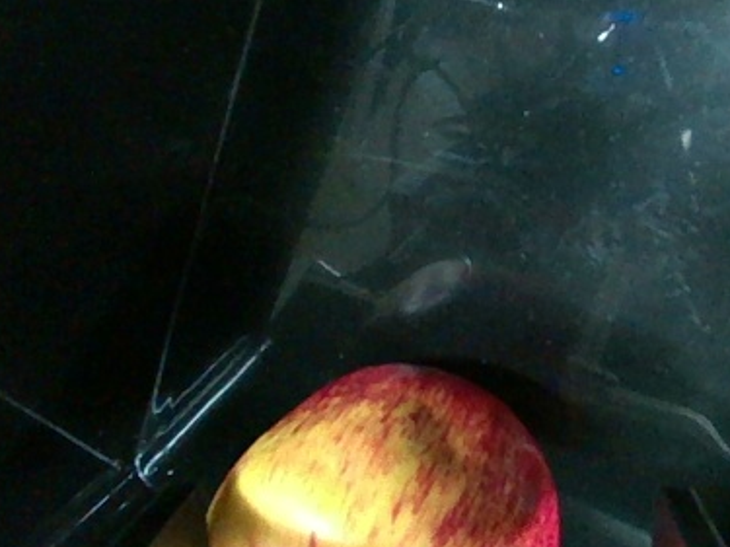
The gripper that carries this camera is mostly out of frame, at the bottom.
Query: In this camera frame, is the apple seen at column 384, row 526 above or below where the gripper is pointing, i.e. should it move up or down?
Result: up
